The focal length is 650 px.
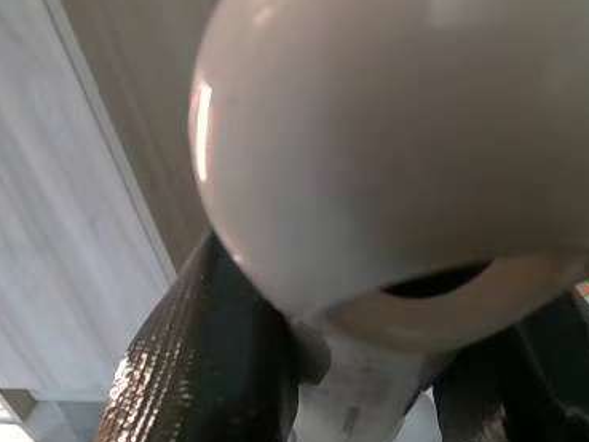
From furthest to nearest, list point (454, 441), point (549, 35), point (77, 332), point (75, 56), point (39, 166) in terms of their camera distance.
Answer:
1. point (77, 332)
2. point (39, 166)
3. point (75, 56)
4. point (454, 441)
5. point (549, 35)

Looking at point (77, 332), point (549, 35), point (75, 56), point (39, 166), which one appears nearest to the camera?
point (549, 35)

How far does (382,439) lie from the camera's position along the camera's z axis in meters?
0.097

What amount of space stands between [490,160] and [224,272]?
3.0cm

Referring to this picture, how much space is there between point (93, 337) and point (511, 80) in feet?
3.028

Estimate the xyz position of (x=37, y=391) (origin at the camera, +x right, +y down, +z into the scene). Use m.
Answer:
(-0.401, 0.266, 1.030)

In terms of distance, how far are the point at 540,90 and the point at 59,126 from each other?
68.3 centimetres

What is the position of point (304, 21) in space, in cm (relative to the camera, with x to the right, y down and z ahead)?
(0.1, -1.8, 5.6)

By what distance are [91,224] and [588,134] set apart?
759 millimetres

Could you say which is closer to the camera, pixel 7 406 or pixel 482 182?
pixel 482 182

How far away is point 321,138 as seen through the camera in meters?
0.058

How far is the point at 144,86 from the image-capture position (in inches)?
28.83

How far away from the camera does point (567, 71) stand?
5.4 cm

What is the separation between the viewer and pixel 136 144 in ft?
2.322

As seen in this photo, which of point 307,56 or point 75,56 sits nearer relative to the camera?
point 307,56

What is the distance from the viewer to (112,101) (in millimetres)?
663

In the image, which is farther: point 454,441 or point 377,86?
point 454,441

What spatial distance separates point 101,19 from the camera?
2.109 ft

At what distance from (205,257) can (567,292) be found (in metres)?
0.040

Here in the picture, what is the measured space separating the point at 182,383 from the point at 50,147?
0.691m

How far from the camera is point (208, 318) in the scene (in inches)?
2.58

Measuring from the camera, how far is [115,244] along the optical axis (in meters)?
0.782

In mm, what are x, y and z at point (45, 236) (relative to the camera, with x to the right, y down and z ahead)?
(-305, 19, 795)
